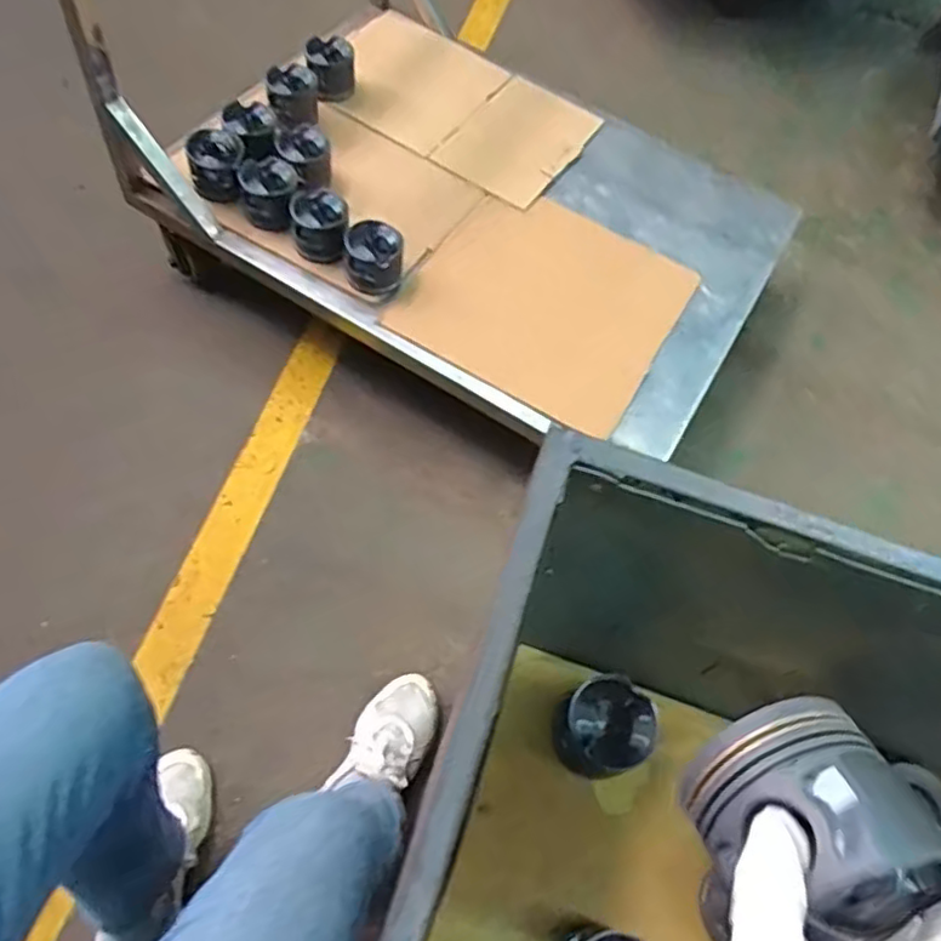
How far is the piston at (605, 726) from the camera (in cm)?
73.4
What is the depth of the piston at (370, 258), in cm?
117.5
